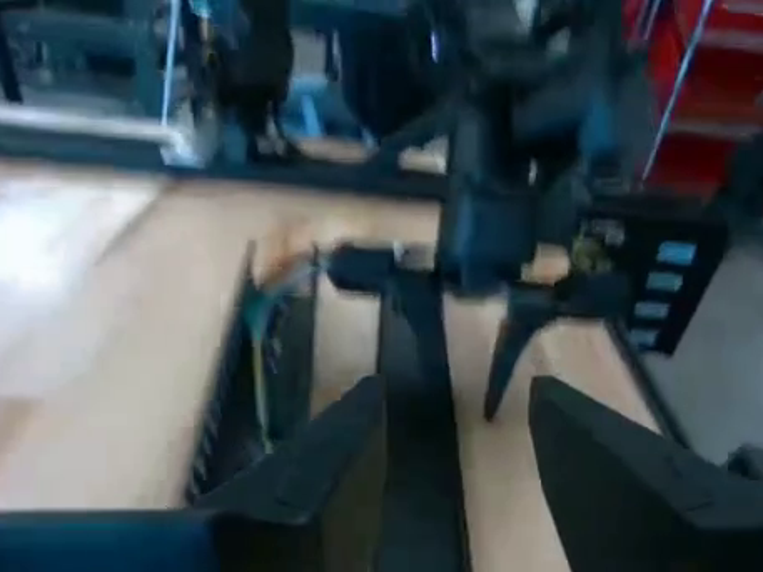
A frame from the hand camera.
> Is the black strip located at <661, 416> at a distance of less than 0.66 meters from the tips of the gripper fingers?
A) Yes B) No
A)
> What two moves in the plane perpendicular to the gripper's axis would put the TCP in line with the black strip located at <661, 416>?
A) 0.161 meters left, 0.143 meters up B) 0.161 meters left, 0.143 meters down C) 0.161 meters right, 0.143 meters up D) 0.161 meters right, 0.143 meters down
D)
